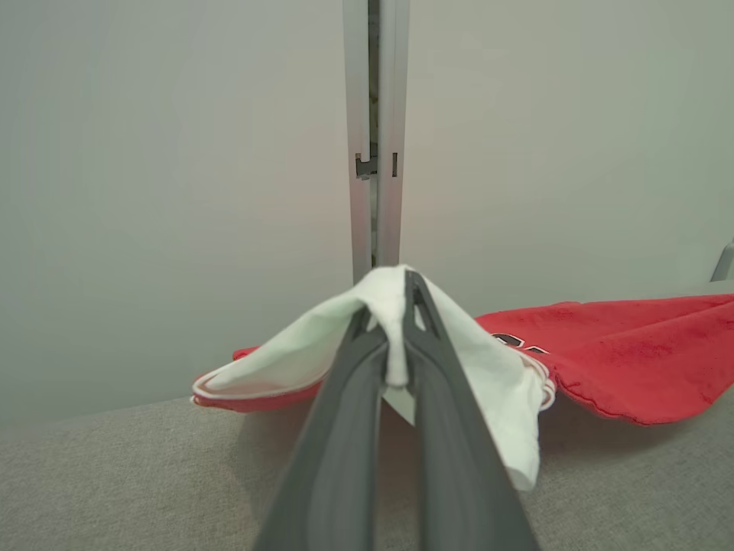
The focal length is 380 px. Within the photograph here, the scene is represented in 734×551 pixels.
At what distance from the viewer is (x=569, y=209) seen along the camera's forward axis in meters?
0.675

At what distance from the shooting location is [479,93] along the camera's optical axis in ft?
1.742

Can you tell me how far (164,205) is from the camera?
0.482 meters

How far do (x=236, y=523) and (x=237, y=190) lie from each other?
397mm

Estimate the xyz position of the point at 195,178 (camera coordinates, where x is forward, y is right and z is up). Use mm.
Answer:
(477, -218, 124)

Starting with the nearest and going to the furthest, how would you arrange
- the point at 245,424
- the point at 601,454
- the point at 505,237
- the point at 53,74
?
the point at 601,454
the point at 245,424
the point at 53,74
the point at 505,237

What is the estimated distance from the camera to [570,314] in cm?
27.8

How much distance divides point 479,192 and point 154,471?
0.557 m

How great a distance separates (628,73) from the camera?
1.900ft

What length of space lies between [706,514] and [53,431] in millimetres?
432

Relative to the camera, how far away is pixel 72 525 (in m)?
0.205

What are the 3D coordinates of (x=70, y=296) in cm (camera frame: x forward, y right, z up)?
(50.0, -39.3, -2.8)

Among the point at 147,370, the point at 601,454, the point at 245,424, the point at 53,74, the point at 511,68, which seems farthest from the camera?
the point at 147,370

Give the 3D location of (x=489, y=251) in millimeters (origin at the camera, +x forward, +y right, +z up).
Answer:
(667, 227, 45)

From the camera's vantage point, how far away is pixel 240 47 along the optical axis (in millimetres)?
425

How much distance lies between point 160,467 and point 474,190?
21.42 inches

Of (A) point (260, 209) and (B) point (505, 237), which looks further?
(B) point (505, 237)

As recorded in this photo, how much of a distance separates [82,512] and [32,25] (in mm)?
458

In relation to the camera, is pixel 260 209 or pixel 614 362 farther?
pixel 260 209

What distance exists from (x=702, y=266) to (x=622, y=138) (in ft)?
1.674

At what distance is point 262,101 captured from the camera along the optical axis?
0.458 metres

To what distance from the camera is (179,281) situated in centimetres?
53.1

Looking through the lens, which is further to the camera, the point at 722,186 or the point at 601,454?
the point at 722,186
